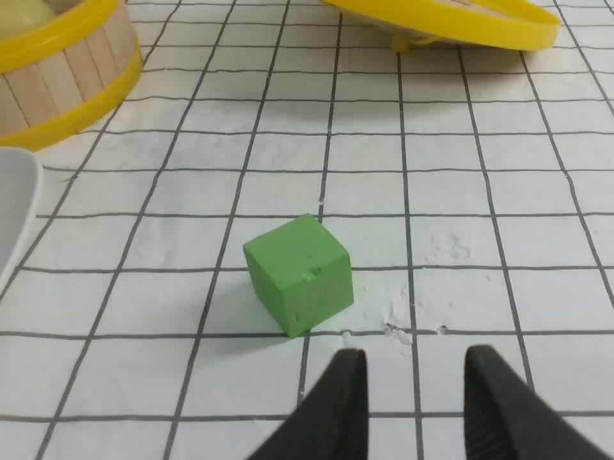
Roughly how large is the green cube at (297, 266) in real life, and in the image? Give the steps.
Actual size ~ 4.7 cm
Opposite edges: (277, 227), (326, 319)
Size in the image = sqrt((326 - 277)**2 + (319 - 227)**2) = 104 px
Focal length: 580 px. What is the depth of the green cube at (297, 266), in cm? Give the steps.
Distance = focal length * actual size / size in the image = 580 * 4.7 / 104 = 26.2 cm
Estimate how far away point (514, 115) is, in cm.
39.5
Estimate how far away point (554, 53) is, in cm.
46.1
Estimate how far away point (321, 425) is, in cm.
8.6
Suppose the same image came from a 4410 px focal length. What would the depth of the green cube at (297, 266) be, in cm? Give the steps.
Distance = focal length * actual size / size in the image = 4410 * 4.7 / 104 = 199.3 cm
